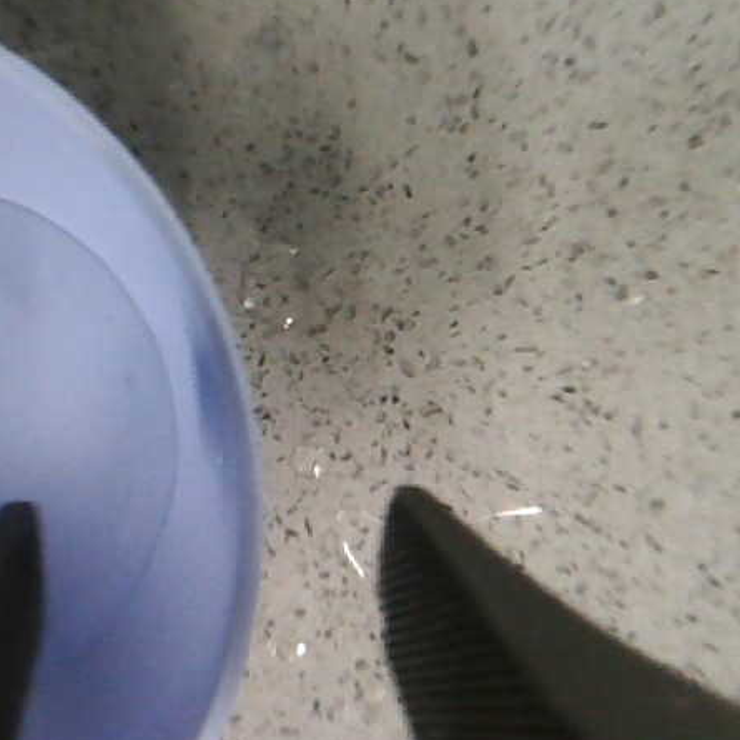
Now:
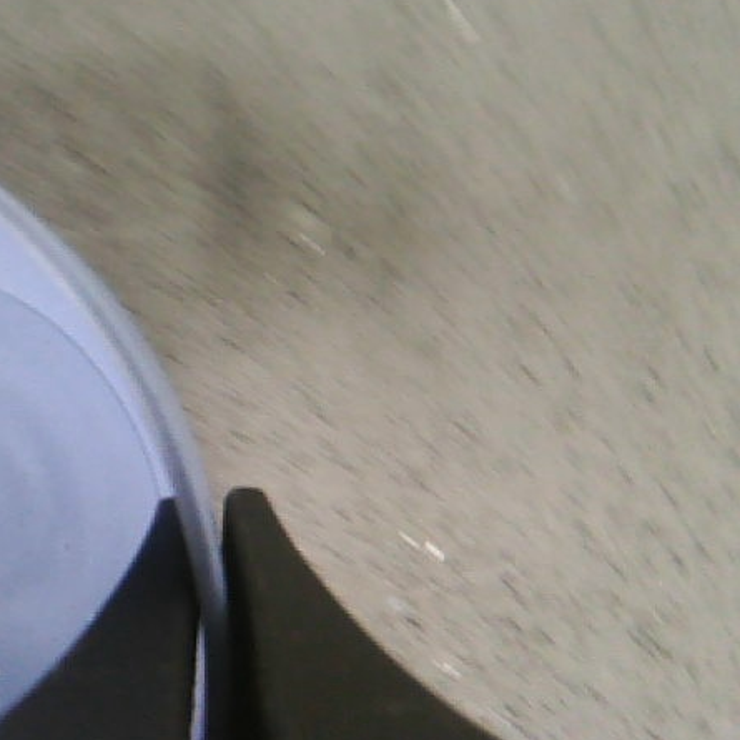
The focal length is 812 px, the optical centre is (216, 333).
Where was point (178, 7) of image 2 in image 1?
out of view
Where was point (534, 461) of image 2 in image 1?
[422, 186]
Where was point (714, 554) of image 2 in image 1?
[668, 285]
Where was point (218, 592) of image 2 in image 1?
on the gripper
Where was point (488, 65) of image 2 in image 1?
out of view
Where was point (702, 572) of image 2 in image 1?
[653, 312]
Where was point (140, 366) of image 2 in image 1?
moved
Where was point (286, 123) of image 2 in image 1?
out of view
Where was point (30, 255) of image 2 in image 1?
moved
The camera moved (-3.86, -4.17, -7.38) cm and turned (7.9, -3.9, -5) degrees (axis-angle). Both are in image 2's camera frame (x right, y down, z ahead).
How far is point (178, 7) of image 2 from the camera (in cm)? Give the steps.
In image 1: out of view, so can't triangulate
Depth ≈ 29.2 cm
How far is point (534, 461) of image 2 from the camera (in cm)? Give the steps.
In image 1: (422, 186)
Lens distortion: small
Without the rotation = (422, 186) rotated by (-7.9, 3.9, 5) degrees = (486, 319)
Disparity in y = 319 - 461 = -142 px
Pixels from centre = 319 - 333 = -14 px
Depth = (focal length * move down - pixels from centre * move ahead) / disparity = (812 * (-4.17) - (-14) * (-7.38)) / (-142) = (-3386.04 - 103.32) / (-142) = -3489.36 / (-142) = 24.6 cm
